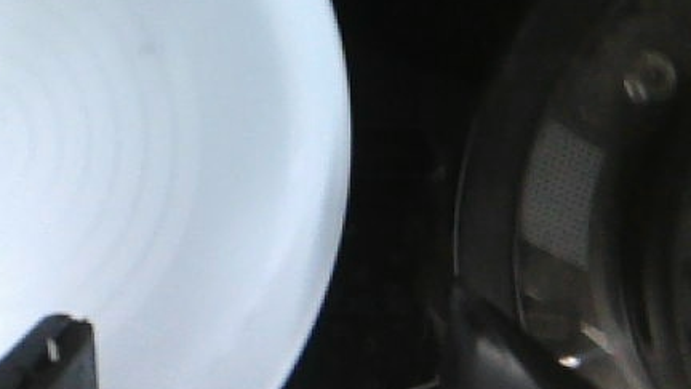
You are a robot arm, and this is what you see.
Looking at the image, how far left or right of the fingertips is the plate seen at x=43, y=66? 53 millimeters left.
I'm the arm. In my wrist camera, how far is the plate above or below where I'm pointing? 24 millimeters up.
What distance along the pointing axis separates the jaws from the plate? About 85 millimeters.
